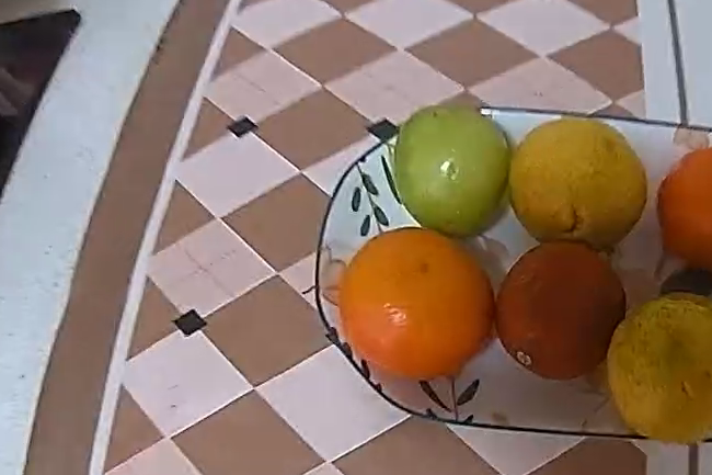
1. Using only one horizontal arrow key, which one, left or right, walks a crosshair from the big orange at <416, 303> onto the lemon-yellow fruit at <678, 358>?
right
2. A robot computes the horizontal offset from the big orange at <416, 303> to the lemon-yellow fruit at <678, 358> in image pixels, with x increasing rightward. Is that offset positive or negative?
positive
